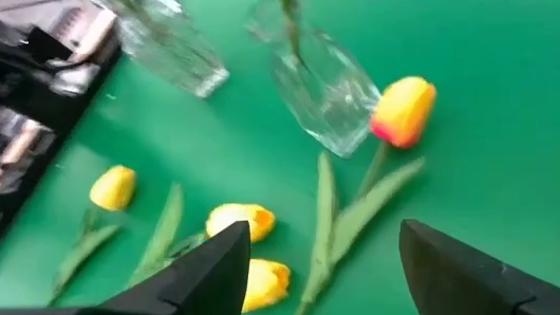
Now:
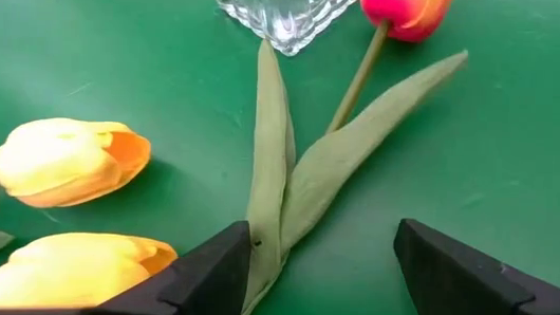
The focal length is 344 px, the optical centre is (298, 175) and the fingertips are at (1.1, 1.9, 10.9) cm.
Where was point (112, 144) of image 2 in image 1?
[256, 216]
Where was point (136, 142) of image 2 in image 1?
[267, 215]
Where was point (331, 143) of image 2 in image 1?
[354, 208]
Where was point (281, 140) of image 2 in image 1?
[329, 208]
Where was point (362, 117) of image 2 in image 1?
[370, 195]
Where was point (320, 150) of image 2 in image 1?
[348, 212]
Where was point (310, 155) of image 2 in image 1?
[342, 215]
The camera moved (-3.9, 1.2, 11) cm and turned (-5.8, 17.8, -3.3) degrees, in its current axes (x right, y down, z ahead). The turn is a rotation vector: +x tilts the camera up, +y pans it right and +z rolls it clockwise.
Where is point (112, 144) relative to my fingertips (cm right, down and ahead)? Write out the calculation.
In image 1: (256, 216)
Lens distortion: small
Corrected for the turn = (256, 216) rotated by (5.8, -17.8, 3.3) degrees = (138, 177)
Shift in y = 177 - 144 = 33 px
Pixels from centre = 177 - 175 = 2 px
Depth = (focal length * move down - pixels from centre * move ahead) / shift = (344 * 1.2 - 2 * 11) / 33 = (412.8 - 22) / 33 = 390.8 / 33 = 11.8 cm
Right of the camera = (x - centre x) * depth / focal length = (112 - 298) * 11.8 / 344 = -6.4 cm
Down from the camera = (y - centre y) * depth / focal length = (144 - 175) * 11.8 / 344 = -1.1 cm
Offset = (right, down, depth) - fingertips = (-6.4, -1.1, 11.8) - (1.1, 1.9, 10.9) = (-7.5, -3.0, 0.9) cm
Between the fingers? no
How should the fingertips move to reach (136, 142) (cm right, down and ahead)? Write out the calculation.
In image 1: (267, 215)
Lens distortion: small, but there's too little parallax to triangulate reliably
Estimated depth ≈ 12.2 cm
Right of the camera = (x - centre x) * depth / focal length = (136 - 298) * 12.2 / 344 = -5.7 cm
Down from the camera = (y - centre y) * depth / focal length = (142 - 175) * 12.2 / 344 = -1.2 cm
Offset = (right, down, depth) - fingertips = (-5.7, -1.2, 12.2) - (1.1, 1.9, 10.9) = (-6.8, -3.1, 1.3) cm
Between the fingers? no
